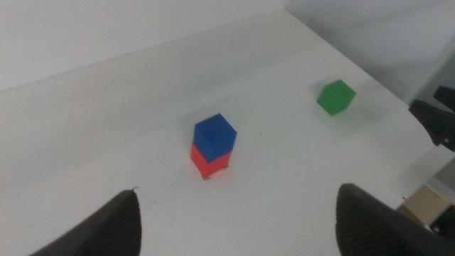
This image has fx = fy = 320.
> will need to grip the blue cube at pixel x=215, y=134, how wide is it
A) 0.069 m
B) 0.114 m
A) 0.069 m
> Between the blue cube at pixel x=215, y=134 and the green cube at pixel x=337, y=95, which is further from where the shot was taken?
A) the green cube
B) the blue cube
A) the green cube
